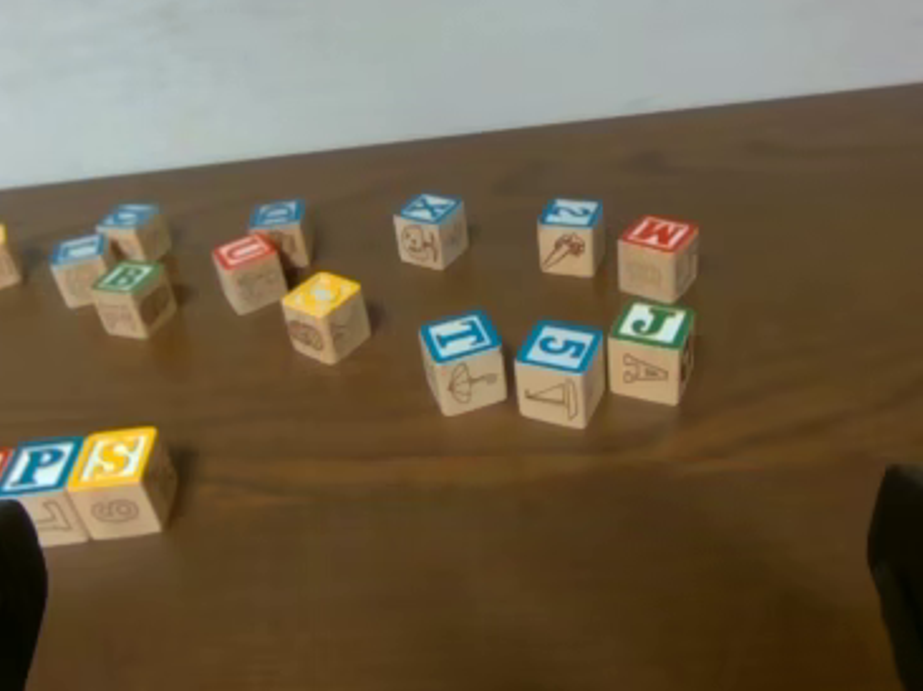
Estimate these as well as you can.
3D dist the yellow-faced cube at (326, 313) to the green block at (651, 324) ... 0.148 metres
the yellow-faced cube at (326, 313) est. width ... 0.041 metres
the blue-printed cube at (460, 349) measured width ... 0.032 metres
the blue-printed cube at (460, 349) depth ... 0.346 metres
